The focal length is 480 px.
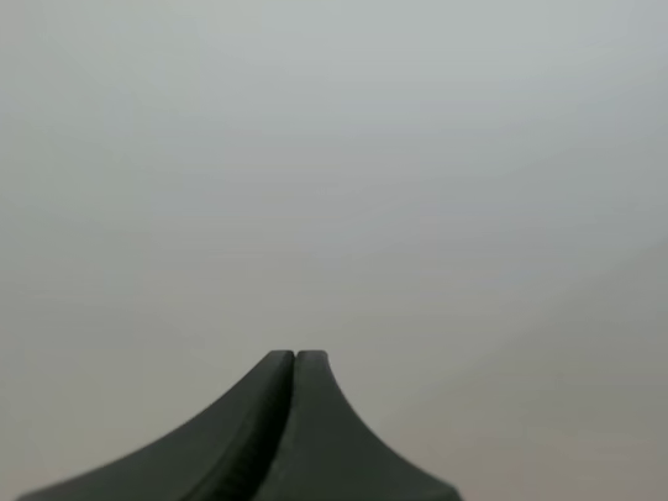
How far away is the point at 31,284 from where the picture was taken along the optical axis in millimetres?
444

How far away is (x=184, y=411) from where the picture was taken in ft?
1.549

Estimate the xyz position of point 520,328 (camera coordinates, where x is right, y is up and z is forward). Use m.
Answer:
(0.183, -0.077, 0.465)

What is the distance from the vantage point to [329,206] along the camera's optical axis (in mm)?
438

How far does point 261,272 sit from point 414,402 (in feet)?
0.654

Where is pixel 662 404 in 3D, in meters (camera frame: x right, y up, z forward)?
(0.339, -0.159, 0.481)

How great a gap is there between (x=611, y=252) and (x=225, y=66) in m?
0.398

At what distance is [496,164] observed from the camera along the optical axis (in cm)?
43.6

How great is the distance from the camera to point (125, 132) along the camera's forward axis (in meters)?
0.420

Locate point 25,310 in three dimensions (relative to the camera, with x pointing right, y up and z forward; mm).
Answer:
(-285, -55, 450)

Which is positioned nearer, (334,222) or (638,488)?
(334,222)

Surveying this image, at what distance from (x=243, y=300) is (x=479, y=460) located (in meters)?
0.291

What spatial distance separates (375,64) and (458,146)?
10.3 cm

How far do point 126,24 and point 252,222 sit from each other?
19.5 centimetres

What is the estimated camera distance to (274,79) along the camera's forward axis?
41.6 centimetres

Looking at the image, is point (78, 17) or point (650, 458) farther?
point (650, 458)

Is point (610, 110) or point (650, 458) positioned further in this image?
point (650, 458)

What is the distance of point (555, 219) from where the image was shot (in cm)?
44.7

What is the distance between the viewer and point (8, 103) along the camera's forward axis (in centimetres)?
41.2

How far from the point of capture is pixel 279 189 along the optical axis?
1.424ft

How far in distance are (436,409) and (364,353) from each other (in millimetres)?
94
